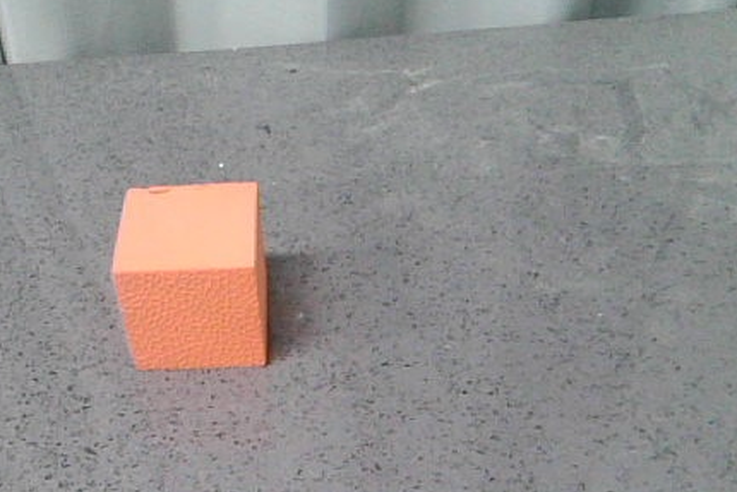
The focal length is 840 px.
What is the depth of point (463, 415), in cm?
35.6
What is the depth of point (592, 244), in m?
0.429
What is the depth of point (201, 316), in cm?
36.0
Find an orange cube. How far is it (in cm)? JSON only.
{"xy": [189, 268], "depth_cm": 34.2}
